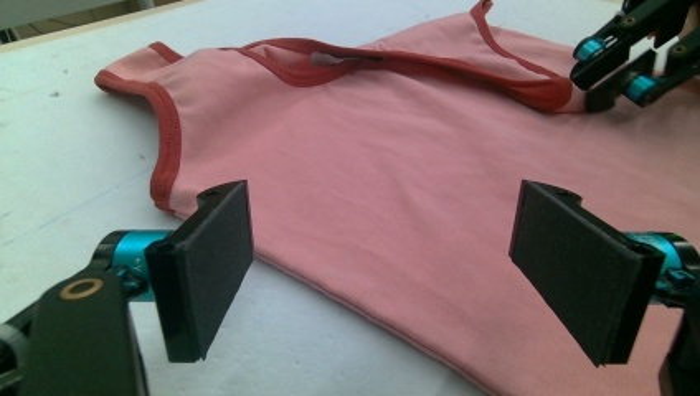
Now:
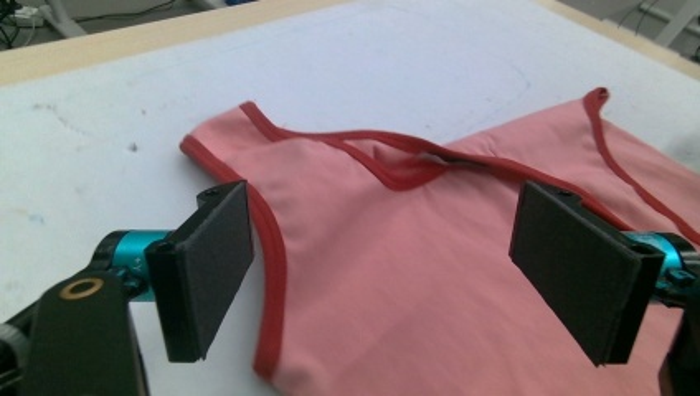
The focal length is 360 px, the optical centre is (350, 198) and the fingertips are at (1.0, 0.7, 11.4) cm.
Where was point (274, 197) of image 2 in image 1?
[178, 94]
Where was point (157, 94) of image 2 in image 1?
[79, 60]
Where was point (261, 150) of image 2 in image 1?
[166, 67]
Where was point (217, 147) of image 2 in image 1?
[127, 74]
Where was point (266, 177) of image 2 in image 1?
[171, 83]
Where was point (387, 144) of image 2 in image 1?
[279, 47]
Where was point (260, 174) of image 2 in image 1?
[165, 83]
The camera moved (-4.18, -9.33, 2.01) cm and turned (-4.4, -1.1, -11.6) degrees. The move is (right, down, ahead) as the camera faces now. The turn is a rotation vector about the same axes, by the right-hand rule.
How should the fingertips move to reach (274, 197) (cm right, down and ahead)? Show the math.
Match in image 1: (178, 94)
Lens distortion: small
With the camera's turn undone = (178, 94) rotated by (4.4, 1.1, 11.6) degrees = (209, 32)
Shift in y = 32 - 197 = -165 px
Pixels from centre = 32 - 198 = -166 px
Depth = (focal length × move down - pixels from centre × move ahead) / shift = (360 × (-9.33) - (-166) × 2.01) / (-165) = (-3358.8 - (-333.66)) / (-165) = -3025.14 / (-165) = 18.3 cm
Right of the camera = (x - centre x) × depth / focal length = (274 - 350) × 18.3 / 360 = -3.9 cm
Down from the camera = (y - centre y) × depth / focal length = (197 - 198) × 18.3 / 360 = -0.1 cm
From the fingertips = (right, down, depth) - fingertips = (-3.9, -0.1, 18.3) - (1.0, 0.7, 11.4) = (-4.9, -0.8, 6.9) cm
Would closing now pinch that exact spot? no
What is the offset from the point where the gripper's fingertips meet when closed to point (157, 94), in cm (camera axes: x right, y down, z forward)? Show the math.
Match in image 1: (79, 60)
Lens distortion: small
With the camera's turn undone = (79, 60) rotated by (4.4, 1.1, 11.6) degrees = (116, -24)
Shift in y = -24 - 94 = -118 px
Pixels from centre = -24 - 198 = -222 px
Depth = (focal length × move down - pixels from centre × move ahead) / shift = (360 × (-9.33) - (-222) × 2.01) / (-118) = (-3358.8 - (-446.22)) / (-118) = -2912.58 / (-118) = 24.7 cm
Right of the camera ≈ -13.4 cm
Down from the camera ≈ -7.2 cm
From the fingertips = (right, down, depth) - fingertips = (-13.4, -7.2, 24.7) - (1.0, 0.7, 11.4) = (-14.4, -7.9, 13.3) cm
Would closing now pinch that exact spot? no
